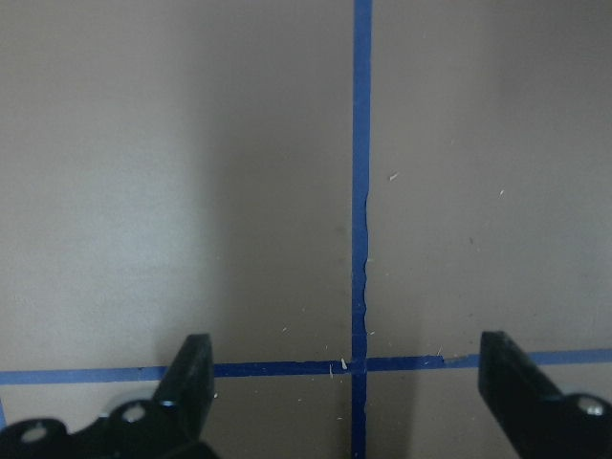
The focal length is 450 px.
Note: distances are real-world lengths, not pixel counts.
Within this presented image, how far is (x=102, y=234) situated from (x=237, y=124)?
105 millimetres

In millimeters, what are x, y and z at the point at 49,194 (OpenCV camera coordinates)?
(-154, -20, 260)

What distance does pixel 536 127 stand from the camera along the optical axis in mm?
256

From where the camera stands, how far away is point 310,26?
0.241 m

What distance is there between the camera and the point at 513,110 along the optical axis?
25.3 cm

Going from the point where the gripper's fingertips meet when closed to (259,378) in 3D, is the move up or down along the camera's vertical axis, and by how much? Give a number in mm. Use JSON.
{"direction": "down", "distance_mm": 59}

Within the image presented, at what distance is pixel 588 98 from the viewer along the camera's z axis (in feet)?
0.829

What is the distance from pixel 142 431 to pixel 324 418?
0.748 ft

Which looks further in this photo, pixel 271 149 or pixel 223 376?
pixel 223 376

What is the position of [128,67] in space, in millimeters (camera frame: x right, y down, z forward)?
(-101, -88, 244)

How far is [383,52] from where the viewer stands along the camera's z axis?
9.64 inches

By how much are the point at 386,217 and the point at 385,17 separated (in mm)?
110

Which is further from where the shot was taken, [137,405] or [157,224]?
[157,224]

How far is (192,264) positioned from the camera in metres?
0.272

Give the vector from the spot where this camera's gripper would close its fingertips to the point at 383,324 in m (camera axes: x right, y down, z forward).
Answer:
(0.033, 0.023, 0.125)

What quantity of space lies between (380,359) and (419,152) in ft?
0.438

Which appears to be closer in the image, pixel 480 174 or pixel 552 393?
pixel 552 393

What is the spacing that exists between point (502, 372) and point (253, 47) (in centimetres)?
20.1

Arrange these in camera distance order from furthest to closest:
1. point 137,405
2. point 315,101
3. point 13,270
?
point 13,270, point 315,101, point 137,405

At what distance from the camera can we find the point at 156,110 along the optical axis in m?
0.250

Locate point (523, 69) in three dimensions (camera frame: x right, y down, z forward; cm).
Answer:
(11.7, -8.8, 24.8)

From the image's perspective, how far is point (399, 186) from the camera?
263 millimetres

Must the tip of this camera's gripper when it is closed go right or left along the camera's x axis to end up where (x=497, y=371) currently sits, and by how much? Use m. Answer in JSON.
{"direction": "right", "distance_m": 0.042}

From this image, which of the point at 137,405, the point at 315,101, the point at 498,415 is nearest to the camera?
the point at 137,405

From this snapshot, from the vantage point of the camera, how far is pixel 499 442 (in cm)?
30.7

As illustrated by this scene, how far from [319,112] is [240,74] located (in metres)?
0.048

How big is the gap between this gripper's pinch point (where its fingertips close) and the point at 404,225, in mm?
124
